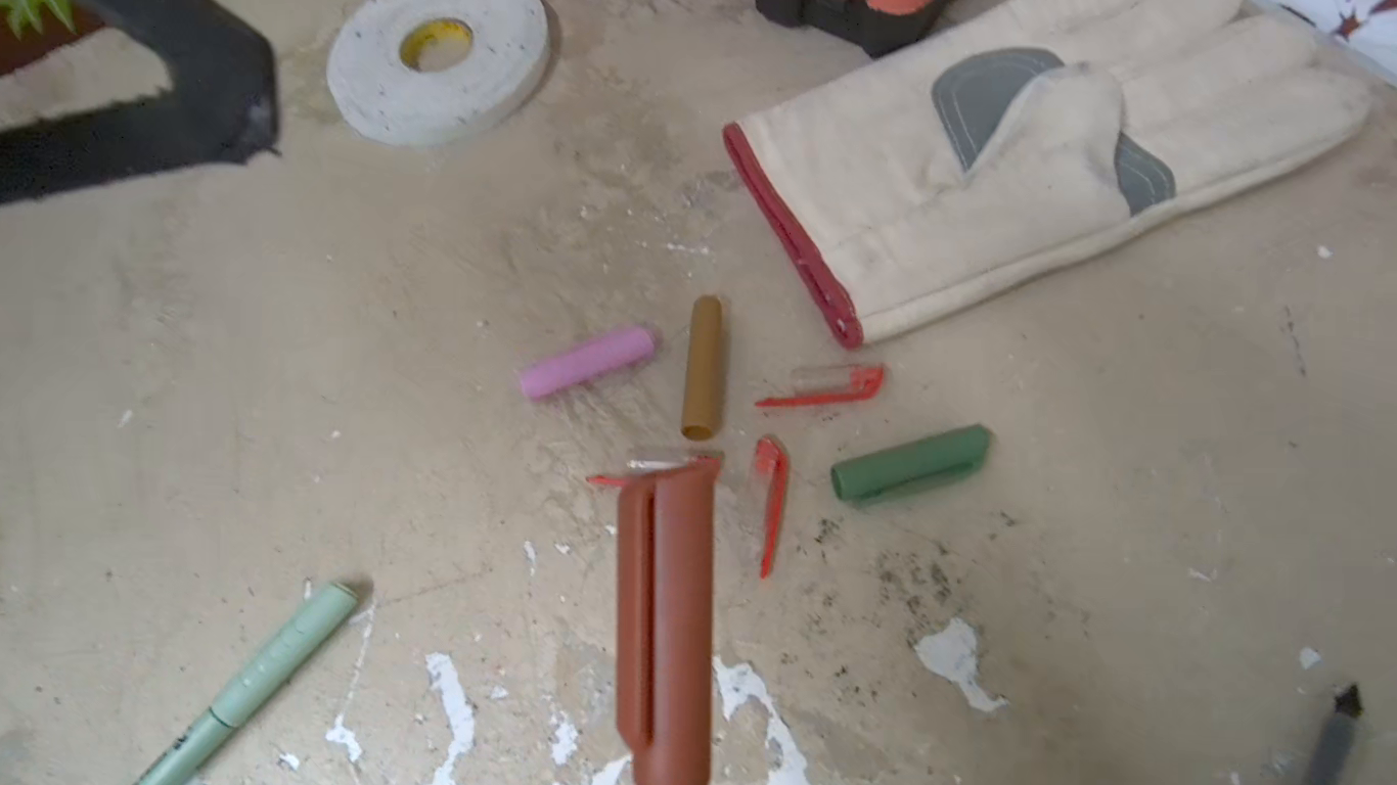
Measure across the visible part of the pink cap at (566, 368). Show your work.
Actual size ≈ 5.8 cm
Edges: (520, 386), (653, 336)
Apparent size = √((653 − 520)² + (386 − 336)²) = 142 px
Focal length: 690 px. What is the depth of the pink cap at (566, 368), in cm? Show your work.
Depth = focal length × actual size ÷ apparent size = 690 × 5.8 ÷ 142 = 28.2 cm
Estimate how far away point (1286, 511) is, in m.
0.242
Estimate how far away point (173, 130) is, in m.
0.107
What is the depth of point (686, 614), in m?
0.090
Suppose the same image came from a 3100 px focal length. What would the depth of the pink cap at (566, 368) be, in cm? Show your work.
Depth = focal length × actual size ÷ apparent size = 3100 × 5.8 ÷ 142 = 126.6 cm
